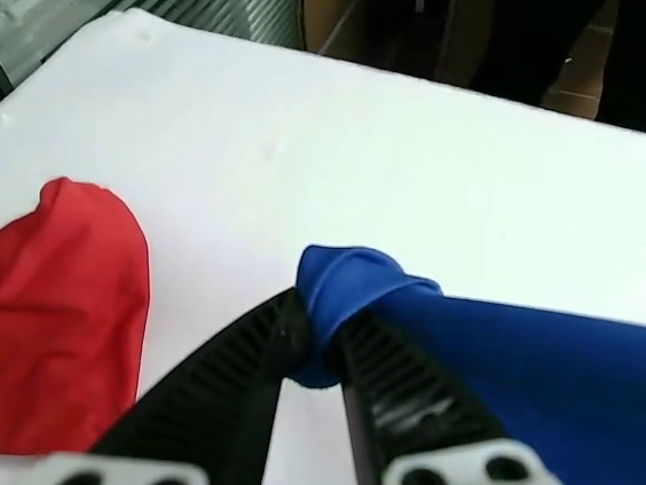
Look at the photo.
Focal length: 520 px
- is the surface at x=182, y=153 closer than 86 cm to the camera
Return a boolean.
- True
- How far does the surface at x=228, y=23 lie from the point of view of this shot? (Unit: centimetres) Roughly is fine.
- 106 cm
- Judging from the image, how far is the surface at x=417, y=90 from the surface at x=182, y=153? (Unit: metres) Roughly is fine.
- 0.27 m
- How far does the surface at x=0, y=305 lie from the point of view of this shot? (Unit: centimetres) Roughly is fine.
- 37 cm
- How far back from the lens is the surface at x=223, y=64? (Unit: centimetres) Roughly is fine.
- 61 cm
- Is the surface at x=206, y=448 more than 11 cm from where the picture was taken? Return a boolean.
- False
